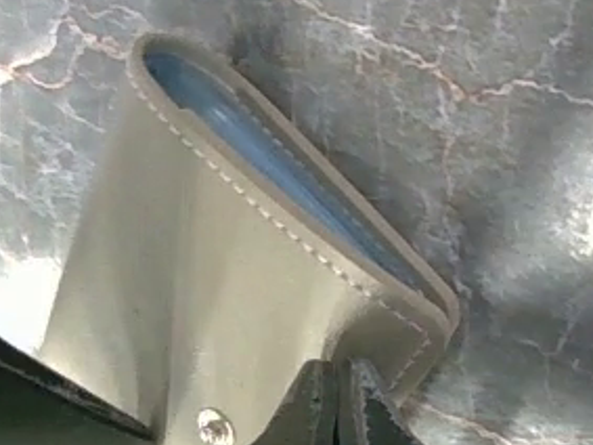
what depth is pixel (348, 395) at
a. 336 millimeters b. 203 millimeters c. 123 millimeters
c
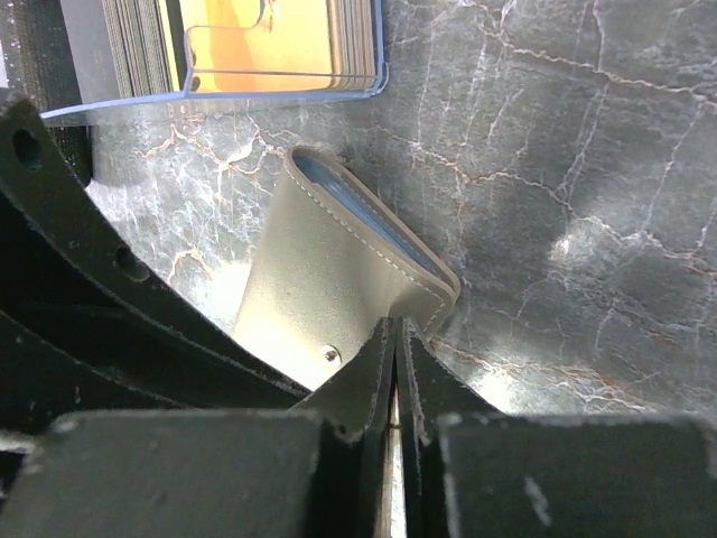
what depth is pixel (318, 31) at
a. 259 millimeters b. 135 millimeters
b
